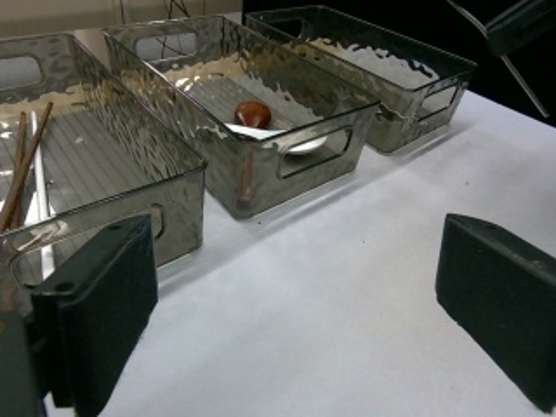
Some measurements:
Prompt: Depth of the spot at column 218, row 99 from the viewer?
Response: 46.0 centimeters

Prompt: So how far away from us is the brown spoon at column 252, row 112 in this picture?
Response: 41.0 centimeters

Prompt: what's the real distance the spot at column 297, row 364 to the spot at column 21, row 179
Response: 25.7 centimeters

Prompt: What distance is the spot at column 21, row 179 from the camera at?
Response: 29.5 centimeters

Prompt: Which object, the spot at column 405, row 266 or the spot at column 280, row 63, has more distance to the camera?
Response: the spot at column 280, row 63

Prompt: Of the spot at column 407, row 341 and the spot at column 32, row 99, which is a longer way from the camera?
Response: the spot at column 32, row 99

Prompt: For this image, determine the depth of the spot at column 297, row 364.
Response: 22.8 centimeters

